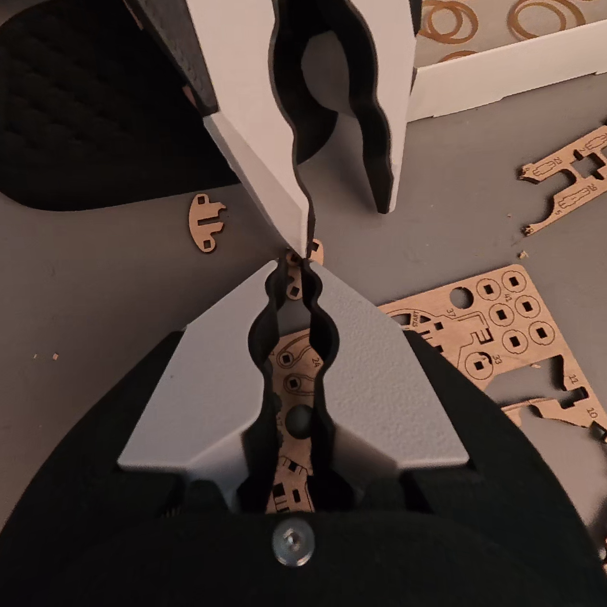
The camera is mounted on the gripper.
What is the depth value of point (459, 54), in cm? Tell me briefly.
19.0 centimeters.
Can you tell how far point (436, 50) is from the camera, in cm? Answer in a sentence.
Point (436, 50) sits about 19.3 centimeters away.
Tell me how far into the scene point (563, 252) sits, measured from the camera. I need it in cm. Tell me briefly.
Maybe 16.3 centimeters.
